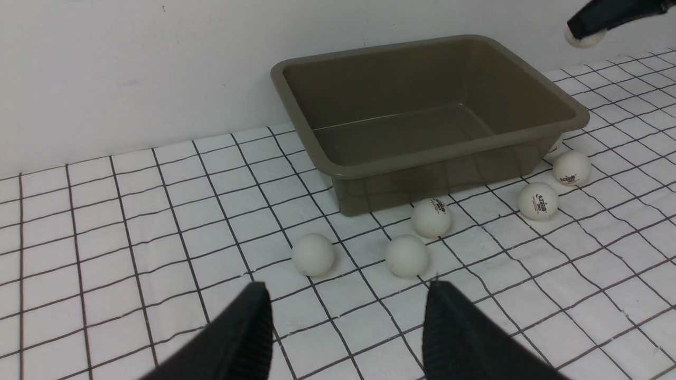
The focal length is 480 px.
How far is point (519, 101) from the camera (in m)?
0.589
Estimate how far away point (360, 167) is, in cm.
43.1
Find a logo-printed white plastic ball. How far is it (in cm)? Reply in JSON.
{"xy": [571, 170], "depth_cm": 54.1}
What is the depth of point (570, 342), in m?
0.408
